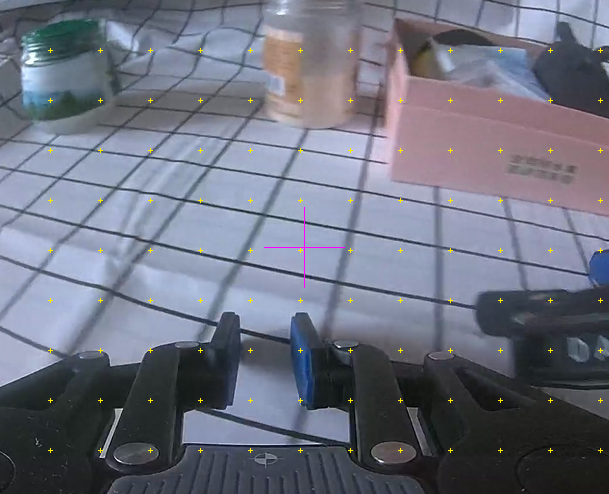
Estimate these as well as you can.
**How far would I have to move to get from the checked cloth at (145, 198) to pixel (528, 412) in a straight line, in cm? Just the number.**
22.7

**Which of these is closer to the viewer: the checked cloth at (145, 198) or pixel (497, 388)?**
pixel (497, 388)

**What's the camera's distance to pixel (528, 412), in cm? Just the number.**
6.8

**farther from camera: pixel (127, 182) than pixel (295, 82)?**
No.

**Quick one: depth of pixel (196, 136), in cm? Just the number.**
29.9

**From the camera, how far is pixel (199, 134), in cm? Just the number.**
30.3

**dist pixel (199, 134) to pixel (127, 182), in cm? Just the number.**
7.4

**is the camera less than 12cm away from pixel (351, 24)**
No.

